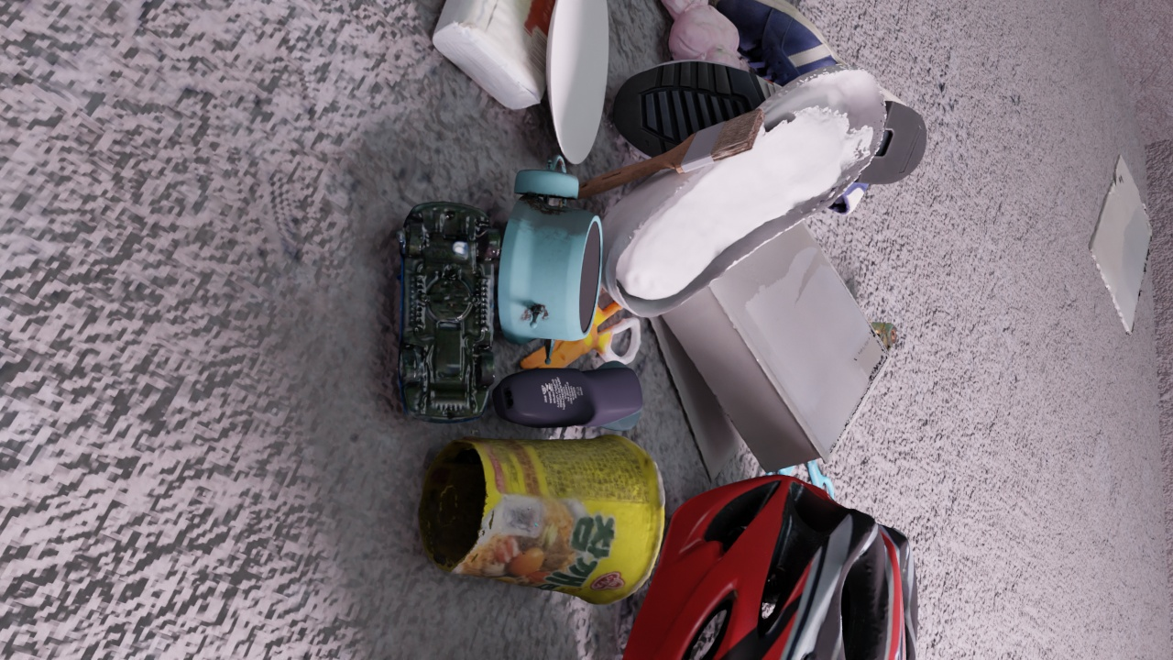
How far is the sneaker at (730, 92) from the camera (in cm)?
67.7
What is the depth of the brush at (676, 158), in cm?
53.9
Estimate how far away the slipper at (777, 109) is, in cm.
57.6
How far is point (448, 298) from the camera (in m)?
0.43
